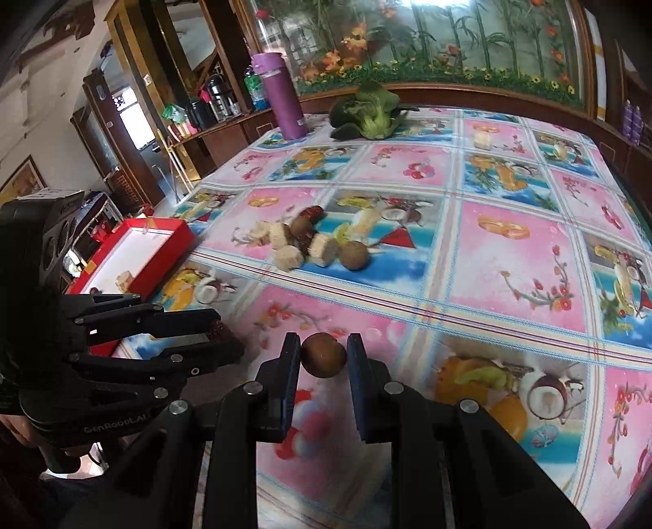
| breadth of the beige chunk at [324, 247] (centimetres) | 2 |
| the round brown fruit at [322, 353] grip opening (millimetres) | 24 |
